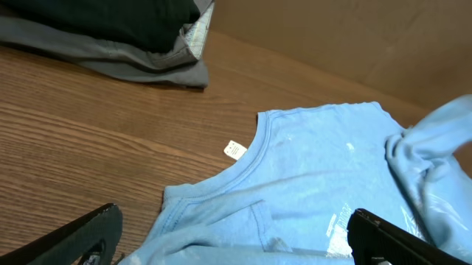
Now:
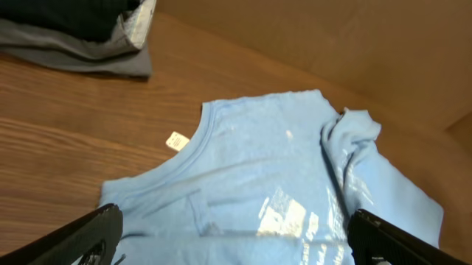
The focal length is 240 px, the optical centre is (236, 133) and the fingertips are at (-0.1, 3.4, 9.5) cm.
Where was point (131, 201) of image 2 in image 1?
[193, 208]
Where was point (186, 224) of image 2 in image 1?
[251, 237]
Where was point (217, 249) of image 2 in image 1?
out of view
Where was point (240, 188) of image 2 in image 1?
[304, 201]
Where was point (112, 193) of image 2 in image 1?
[174, 198]
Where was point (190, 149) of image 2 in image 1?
[249, 158]
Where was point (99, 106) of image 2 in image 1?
[160, 113]
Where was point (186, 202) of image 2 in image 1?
[249, 212]
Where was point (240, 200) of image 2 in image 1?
[305, 215]
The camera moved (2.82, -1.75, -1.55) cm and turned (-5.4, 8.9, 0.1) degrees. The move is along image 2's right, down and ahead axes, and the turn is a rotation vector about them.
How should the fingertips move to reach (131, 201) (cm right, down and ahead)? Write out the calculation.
Same point in image 1: (193, 208)
Lens distortion: small
Without the rotation = (193, 208) rotated by (5.4, -8.9, -0.1) degrees = (155, 186)
Parallax in x = 155 - 131 = 24 px
Pixels from centre = 155 - 236 = -81 px
Depth = (focal length · move right - pixels from centre · move ahead) / parallax = (240 · 2.82 - (-81) · (-1.55)) / 24 = (676.8 - 125.55) / 24 = 551.25 / 24 = 23.0 cm
Right of the camera ≈ -10.2 cm
Down from the camera ≈ 6.6 cm
From the fingertips = (right, down, depth) - fingertips = (-10.2, 6.6, 23.0) - (-0.1, 3.4, 9.5) = (-10.1, 3.2, 13.5) cm
Would closing now pinch that exact spot? no
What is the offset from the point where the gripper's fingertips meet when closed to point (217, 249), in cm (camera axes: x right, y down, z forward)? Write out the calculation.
Same point in image 1: out of view, so can't triangulate
Depth by eye ≈ 24.0 cm
Right of the camera = (x - centre x) · depth / focal length = (217 - 236) · 24.0 / 240 = -1.9 cm
Down from the camera = (y - centre y) · depth / focal length = (249 - 133) · 24.0 / 240 = 11.6 cm
From the fingertips = (right, down, depth) - fingertips = (-1.9, 11.6, 24.0) - (-0.1, 3.4, 9.5) = (-1.8, 8.2, 14.5) cm
Would closing now pinch that exact spot? no
